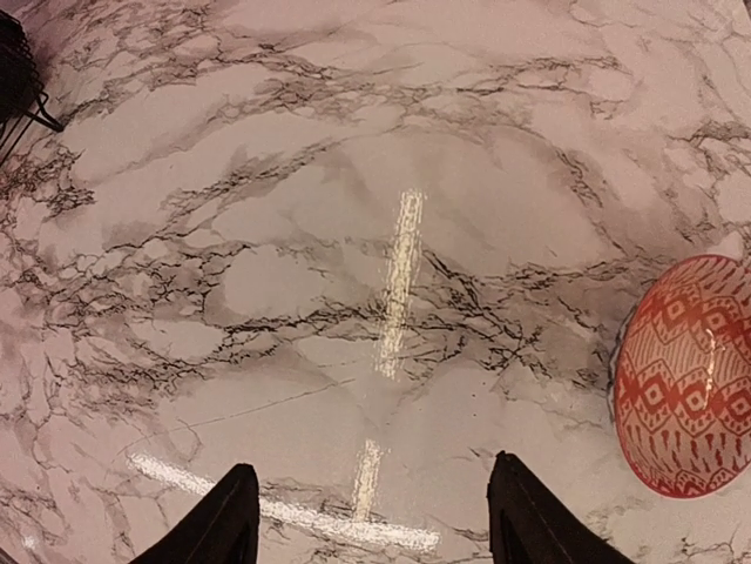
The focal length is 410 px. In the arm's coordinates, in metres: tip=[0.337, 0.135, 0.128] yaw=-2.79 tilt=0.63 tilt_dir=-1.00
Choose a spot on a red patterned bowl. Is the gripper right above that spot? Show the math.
Red patterned bowl: pixel (684, 357)
Going straight down, the gripper lands at: (402, 409)
Offset right in the picture ≈ 0.105 m
Offset up in the picture ≈ 0.025 m
Picture right, in the arm's axes = (cos(yaw), sin(yaw)) = (cos(-2.79), sin(-2.79)) = (-0.939, -0.344)
Picture up, in the arm's axes = (-sin(yaw), cos(yaw)) = (0.344, -0.939)
Move = offset right × picture right + offset up × picture up = 0.105 × (-0.939, -0.344) + 0.025 × (0.344, -0.939) = (-0.090, -0.060) m
Target = tip + move = (0.337, 0.135) + (-0.090, -0.060) = (0.247, 0.075) m
Distance to move = √((-0.090)² + (-0.060)²) = 0.108 m
Lined up (within 0.02 m)? 0.108 ≥ 0.02, so no
